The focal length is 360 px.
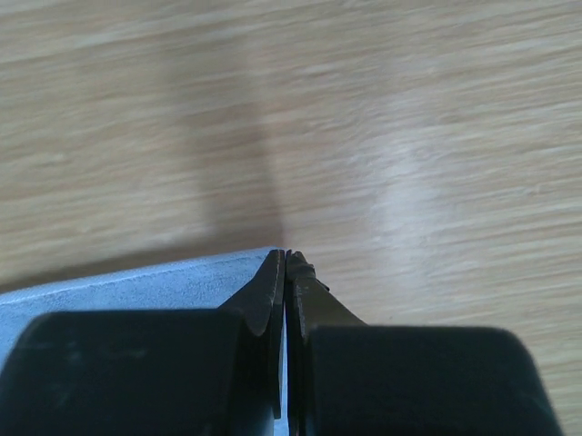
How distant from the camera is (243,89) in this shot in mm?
153

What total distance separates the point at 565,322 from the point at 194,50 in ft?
0.759

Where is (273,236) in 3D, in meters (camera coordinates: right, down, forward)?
(-0.009, 0.009, 0.173)

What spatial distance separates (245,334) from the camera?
0.135 ft

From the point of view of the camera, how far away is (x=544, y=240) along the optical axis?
176mm

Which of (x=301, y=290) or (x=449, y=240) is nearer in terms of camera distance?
(x=301, y=290)

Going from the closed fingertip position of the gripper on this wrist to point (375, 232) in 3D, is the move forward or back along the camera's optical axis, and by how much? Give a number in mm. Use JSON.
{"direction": "forward", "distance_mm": 24}

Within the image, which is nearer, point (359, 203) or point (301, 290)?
point (301, 290)

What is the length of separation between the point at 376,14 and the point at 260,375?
147 millimetres

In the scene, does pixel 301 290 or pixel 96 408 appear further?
pixel 301 290

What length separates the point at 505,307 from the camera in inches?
7.37

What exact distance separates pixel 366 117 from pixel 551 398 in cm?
19.7

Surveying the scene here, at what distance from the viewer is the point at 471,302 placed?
0.609 feet

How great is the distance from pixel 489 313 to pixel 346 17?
163 millimetres

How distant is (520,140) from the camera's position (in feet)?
0.529

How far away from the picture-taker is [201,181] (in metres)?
0.165

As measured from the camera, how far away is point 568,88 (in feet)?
0.509

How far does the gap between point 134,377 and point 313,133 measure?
0.460ft

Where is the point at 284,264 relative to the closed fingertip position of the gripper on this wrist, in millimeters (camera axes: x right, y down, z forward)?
(0, -1, -22)

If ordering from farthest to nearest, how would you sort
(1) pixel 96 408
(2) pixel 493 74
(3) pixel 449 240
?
1. (3) pixel 449 240
2. (2) pixel 493 74
3. (1) pixel 96 408

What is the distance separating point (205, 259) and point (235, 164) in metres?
0.049

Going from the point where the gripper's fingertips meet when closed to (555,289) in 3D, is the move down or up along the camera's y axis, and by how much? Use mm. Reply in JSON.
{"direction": "down", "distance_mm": 20}

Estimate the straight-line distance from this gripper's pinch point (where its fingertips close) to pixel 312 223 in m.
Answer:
0.030

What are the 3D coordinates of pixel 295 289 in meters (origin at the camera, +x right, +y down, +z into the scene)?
(0.001, 0.020, 0.101)

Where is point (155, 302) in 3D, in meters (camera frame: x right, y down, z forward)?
(-0.069, 0.043, 0.179)

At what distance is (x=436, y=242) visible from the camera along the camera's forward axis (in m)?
0.176

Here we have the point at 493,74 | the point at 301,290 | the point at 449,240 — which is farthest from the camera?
the point at 449,240
